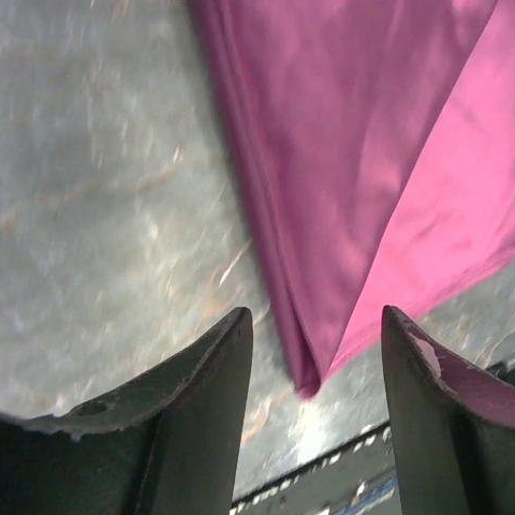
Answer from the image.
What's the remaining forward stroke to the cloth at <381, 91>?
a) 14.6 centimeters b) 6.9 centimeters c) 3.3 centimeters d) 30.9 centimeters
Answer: a
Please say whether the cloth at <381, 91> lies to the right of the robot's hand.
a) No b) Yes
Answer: b
